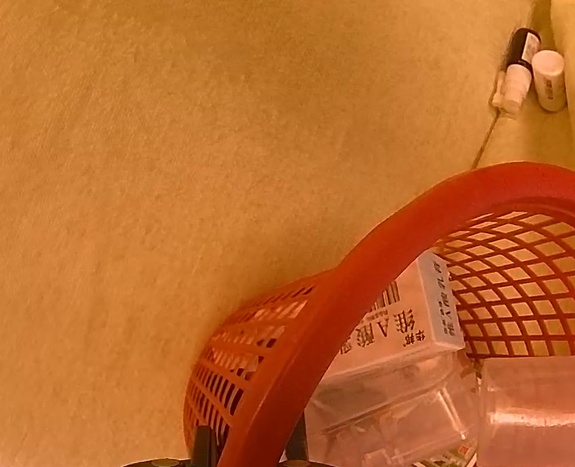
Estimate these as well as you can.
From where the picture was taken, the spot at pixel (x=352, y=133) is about 32 cm away.
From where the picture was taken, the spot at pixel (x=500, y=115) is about 38 cm away.
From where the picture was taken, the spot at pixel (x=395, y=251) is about 10 cm away.
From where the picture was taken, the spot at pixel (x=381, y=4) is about 33 cm away.
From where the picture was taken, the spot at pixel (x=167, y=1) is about 27 cm away.
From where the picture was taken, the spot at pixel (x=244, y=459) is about 9 cm away.
